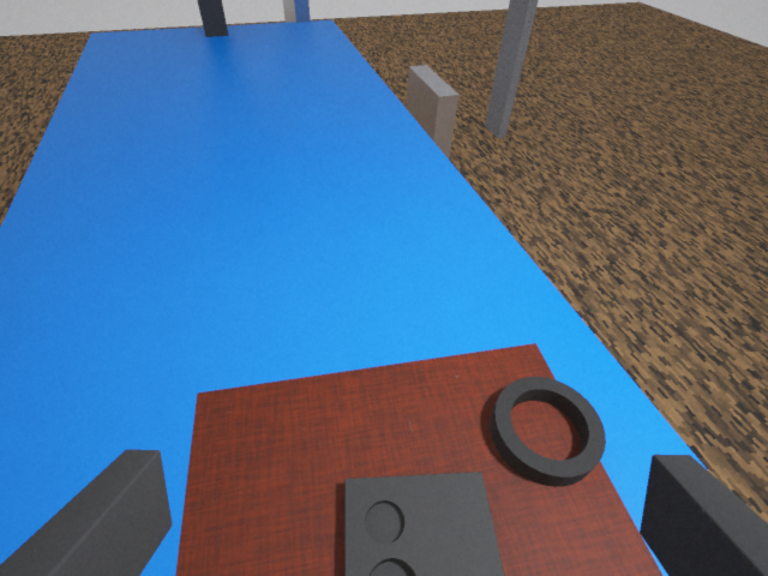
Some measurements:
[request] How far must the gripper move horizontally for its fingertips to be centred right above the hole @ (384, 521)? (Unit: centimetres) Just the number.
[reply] 9
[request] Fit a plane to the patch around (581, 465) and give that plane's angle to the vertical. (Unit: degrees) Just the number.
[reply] 89
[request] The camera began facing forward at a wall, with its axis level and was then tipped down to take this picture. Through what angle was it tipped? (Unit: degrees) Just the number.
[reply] 45
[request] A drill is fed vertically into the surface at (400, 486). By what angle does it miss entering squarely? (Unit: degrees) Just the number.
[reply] 0
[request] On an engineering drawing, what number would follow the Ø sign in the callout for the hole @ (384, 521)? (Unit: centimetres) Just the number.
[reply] 3
